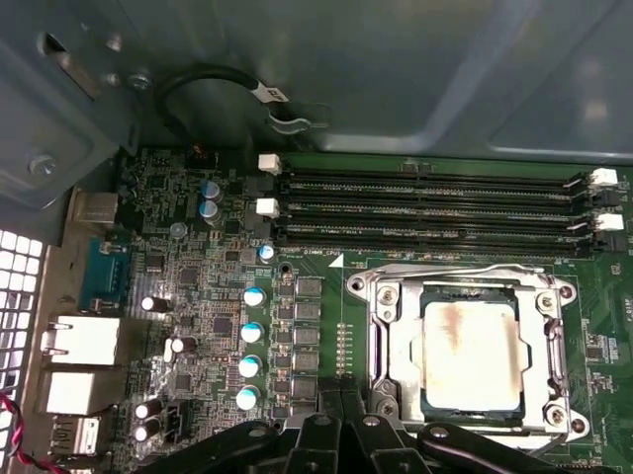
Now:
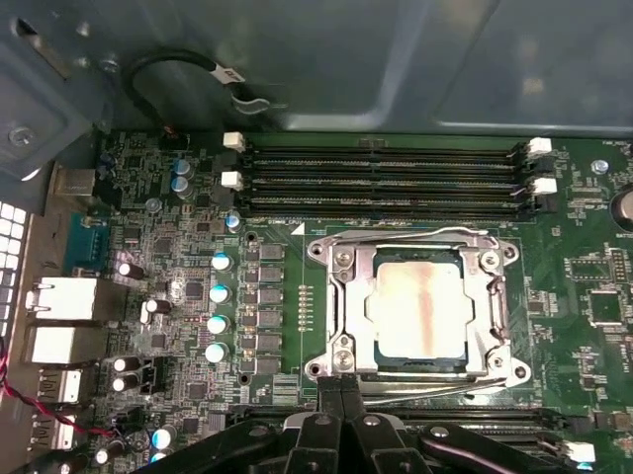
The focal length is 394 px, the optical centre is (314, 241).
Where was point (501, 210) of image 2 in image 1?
[558, 246]
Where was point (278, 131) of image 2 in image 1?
[315, 152]
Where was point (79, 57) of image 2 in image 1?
[108, 74]
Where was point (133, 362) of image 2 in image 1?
[155, 408]
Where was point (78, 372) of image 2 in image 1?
[96, 420]
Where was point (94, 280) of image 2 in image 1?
[116, 321]
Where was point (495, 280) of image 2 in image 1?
[552, 324]
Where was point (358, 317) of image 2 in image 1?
[403, 361]
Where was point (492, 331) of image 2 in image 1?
[550, 381]
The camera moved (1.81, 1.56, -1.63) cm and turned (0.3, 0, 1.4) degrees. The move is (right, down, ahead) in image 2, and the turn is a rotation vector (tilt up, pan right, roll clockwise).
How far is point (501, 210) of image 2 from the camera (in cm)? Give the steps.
Same point in image 1: (558, 246)
Lens distortion: small
Without the rotation = (558, 246) rotated by (-0.3, 0, -1.4) degrees = (558, 242)
Shift in x = 558 − 501 = 57 px
Pixels from centre = 558 − 314 = 244 px
Depth = (focal length × move right − pixels from centre × move ahead) ÷ shift = (394 × 1.81 − 244 × (-1.63)) ÷ 57 = (713.14 − (-397.72)) ÷ 57 = 1110.86 ÷ 57 = 19.5 cm
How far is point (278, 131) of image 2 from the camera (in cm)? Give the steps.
Same point in image 1: (315, 152)
Lens distortion: small
Without the rotation = (315, 152) rotated by (-0.3, 0, -1.4) degrees = (313, 154)
Shift in x = 313 − 278 = 35 px
Pixels from centre = 313 − 314 = -1 px
Depth = (focal length × move right − pixels from centre × move ahead) ÷ shift = (394 × 1.81 − (-1) × (-1.63)) ÷ 35 = (713.14 − 1.63) ÷ 35 = 711.51 ÷ 35 = 20.3 cm
